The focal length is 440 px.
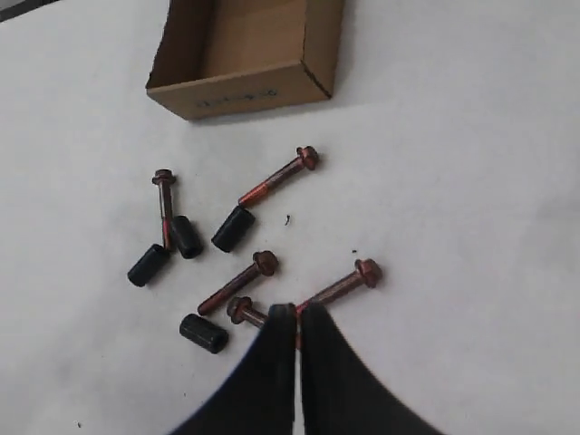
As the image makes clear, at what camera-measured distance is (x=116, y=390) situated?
0.356 metres

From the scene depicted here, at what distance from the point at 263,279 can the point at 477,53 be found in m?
0.212

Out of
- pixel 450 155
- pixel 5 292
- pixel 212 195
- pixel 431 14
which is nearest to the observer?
pixel 450 155

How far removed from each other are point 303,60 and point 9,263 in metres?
0.385

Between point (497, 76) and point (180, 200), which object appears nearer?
point (497, 76)

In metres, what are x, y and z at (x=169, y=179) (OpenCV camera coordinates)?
(-0.109, -0.016, 0.388)

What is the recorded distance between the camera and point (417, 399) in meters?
0.252

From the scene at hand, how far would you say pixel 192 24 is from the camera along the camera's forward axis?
16.44 inches

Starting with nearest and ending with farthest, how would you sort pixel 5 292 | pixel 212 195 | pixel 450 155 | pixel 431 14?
pixel 450 155 < pixel 431 14 < pixel 212 195 < pixel 5 292

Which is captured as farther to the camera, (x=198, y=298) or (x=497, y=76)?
(x=198, y=298)

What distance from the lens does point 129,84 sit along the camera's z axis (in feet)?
1.528

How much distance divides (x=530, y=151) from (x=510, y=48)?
7.3 cm

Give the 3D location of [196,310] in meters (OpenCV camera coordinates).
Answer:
(-0.075, 0.086, 0.341)

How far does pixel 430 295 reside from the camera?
0.264m

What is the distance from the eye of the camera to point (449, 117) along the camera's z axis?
291mm

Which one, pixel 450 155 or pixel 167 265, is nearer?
pixel 450 155

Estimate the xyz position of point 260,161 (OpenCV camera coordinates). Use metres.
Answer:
(-0.027, -0.029, 0.353)

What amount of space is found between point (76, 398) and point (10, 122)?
361 millimetres

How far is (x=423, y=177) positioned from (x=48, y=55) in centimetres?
50.6

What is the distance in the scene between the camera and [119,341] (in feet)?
1.213

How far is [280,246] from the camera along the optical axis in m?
0.321

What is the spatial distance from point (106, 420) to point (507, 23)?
41.2 cm

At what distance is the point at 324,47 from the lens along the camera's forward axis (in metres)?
0.338
